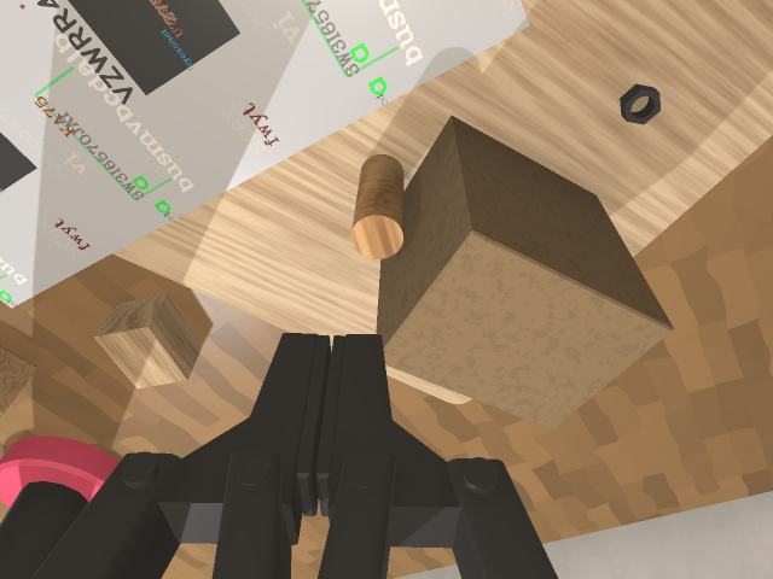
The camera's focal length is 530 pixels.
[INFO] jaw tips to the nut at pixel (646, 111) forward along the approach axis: 14.1 centimetres
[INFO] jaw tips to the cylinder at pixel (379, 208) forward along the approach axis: 10.0 centimetres
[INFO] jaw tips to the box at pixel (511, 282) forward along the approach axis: 5.6 centimetres
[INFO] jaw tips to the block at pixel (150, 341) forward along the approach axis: 12.1 centimetres
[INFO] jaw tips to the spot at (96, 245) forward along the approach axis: 14.7 centimetres
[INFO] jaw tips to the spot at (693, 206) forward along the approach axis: 14.5 centimetres
